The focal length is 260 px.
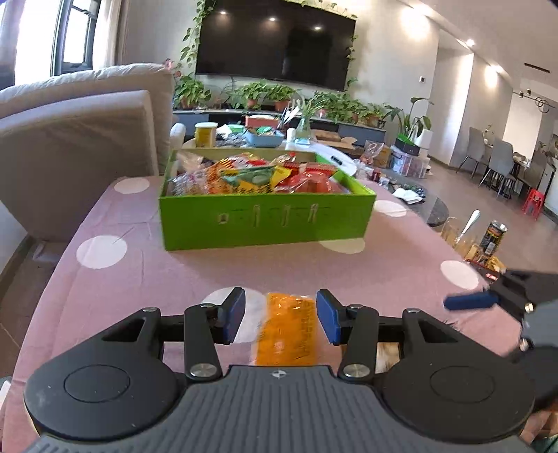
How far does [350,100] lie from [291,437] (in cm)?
297.5

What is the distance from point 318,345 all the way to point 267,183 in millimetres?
193

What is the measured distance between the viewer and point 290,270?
0.29 metres

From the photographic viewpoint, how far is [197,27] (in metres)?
1.76

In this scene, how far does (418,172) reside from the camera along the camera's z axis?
266.3 cm

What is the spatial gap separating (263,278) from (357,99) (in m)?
2.98

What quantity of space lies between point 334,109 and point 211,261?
266.3 cm

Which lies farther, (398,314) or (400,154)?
(400,154)

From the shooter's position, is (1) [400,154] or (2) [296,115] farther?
(1) [400,154]

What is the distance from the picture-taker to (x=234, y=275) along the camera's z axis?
27.3 centimetres

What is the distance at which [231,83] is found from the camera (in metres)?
2.22

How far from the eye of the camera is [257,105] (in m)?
2.27

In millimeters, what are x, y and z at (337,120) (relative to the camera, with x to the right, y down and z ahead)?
(608, -1183, 2514)

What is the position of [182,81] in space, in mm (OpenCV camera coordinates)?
(-864, -1362, 1948)

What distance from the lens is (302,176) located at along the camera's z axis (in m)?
0.35

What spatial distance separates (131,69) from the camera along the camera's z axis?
450 millimetres

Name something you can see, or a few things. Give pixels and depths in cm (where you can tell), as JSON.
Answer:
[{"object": "green box", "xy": [265, 220], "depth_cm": 30.8}, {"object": "orange pack", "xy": [288, 329]}]

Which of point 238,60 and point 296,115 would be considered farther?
point 238,60
